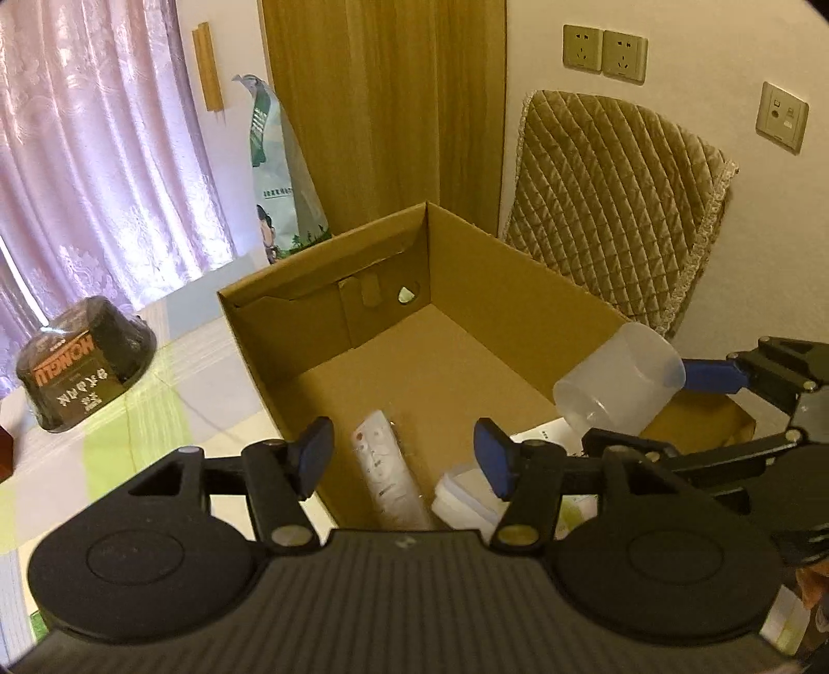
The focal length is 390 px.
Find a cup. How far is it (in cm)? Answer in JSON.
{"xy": [620, 387], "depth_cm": 17.0}
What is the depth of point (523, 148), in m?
0.672
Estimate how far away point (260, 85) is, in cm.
30.8
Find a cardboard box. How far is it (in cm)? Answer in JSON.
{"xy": [493, 326], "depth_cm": 36.2}
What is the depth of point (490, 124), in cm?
73.0
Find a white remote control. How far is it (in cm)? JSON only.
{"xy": [392, 488], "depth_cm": 27.2}
